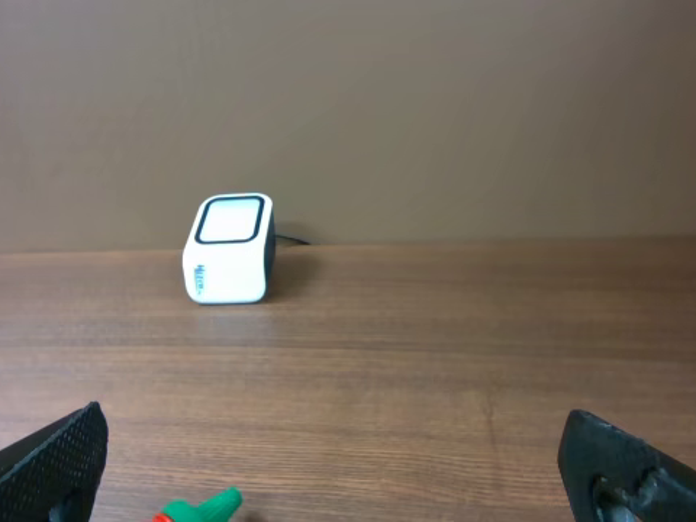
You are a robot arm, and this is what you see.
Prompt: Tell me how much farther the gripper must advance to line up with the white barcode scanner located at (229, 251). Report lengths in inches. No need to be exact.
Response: About 15 in

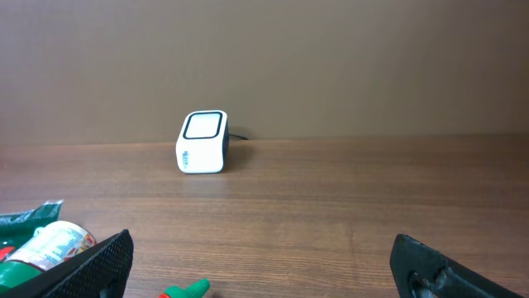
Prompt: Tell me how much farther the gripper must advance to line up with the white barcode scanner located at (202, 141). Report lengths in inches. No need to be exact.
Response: About 15 in

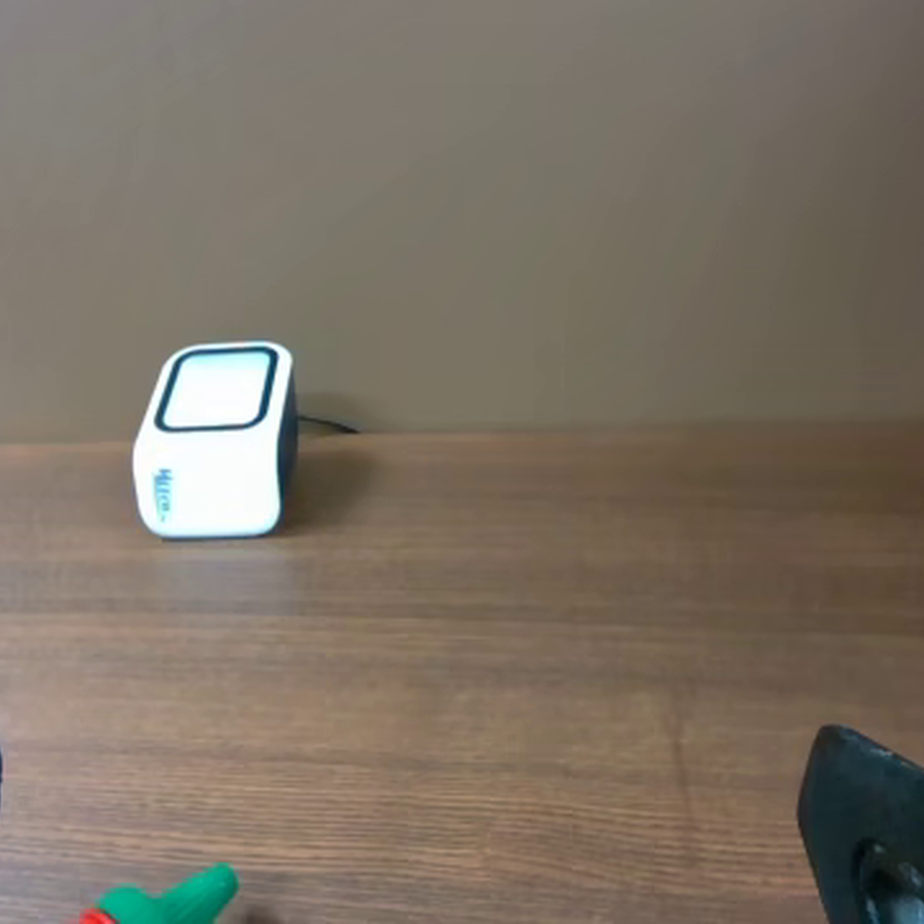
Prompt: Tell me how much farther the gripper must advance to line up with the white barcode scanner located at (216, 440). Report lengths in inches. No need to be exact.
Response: About 15 in

